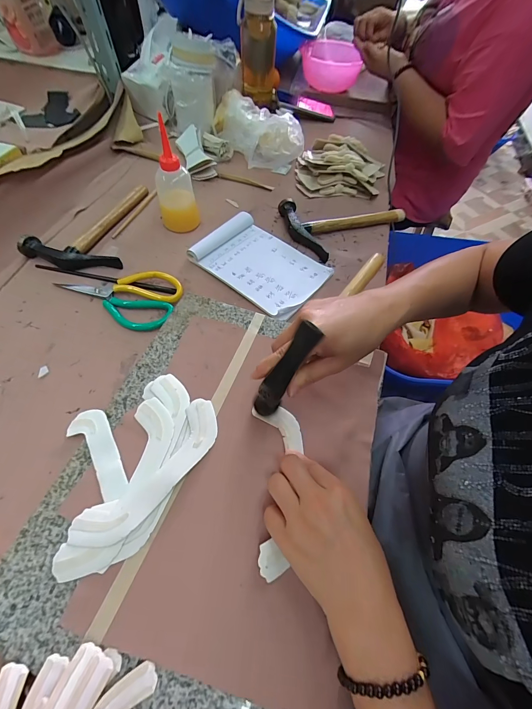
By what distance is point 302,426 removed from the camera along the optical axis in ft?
1.15

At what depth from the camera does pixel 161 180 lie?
1.634ft

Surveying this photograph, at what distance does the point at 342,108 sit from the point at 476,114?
374mm

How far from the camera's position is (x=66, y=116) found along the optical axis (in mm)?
670

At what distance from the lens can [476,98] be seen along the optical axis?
66.9cm

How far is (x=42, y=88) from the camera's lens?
686mm

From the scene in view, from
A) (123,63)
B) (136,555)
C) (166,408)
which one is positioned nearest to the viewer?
(136,555)

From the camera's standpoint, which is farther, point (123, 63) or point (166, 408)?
point (123, 63)

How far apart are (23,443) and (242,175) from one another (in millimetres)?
613

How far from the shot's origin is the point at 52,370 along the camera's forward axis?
403 mm

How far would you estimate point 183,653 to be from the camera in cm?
25.2

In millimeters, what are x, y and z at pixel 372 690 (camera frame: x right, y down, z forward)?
(68, 212, 197)

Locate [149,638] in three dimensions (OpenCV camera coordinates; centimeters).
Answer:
(-9.4, 23.0, 25.5)

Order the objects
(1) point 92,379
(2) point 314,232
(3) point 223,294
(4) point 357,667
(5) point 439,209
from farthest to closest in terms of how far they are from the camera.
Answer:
(5) point 439,209
(2) point 314,232
(3) point 223,294
(1) point 92,379
(4) point 357,667

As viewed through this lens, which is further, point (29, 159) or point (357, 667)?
point (29, 159)

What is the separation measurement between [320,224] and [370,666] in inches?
22.38

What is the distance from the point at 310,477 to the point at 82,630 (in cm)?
22.1

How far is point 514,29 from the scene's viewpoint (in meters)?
0.61

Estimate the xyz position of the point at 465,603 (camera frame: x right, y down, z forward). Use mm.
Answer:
(122, 153, 189)

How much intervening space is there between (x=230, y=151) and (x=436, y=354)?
682 mm

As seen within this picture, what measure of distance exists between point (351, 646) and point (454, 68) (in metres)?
1.06

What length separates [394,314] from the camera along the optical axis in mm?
289

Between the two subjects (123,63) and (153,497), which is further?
(123,63)
